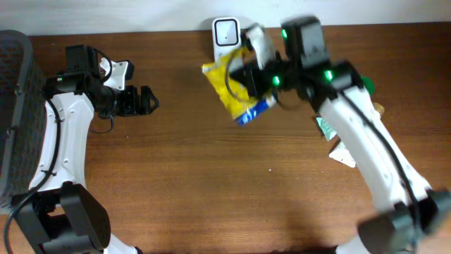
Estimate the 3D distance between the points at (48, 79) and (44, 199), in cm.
22.0
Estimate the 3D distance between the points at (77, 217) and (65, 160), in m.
0.084
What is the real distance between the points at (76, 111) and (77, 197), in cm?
15.8
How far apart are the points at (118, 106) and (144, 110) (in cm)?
5.6
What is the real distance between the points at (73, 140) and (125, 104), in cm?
24.3
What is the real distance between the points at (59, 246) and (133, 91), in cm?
36.0
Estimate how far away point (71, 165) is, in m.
0.457
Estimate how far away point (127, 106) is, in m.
0.718
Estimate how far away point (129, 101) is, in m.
0.716
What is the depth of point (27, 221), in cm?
42.5
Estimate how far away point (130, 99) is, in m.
0.716
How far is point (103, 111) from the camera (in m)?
0.676
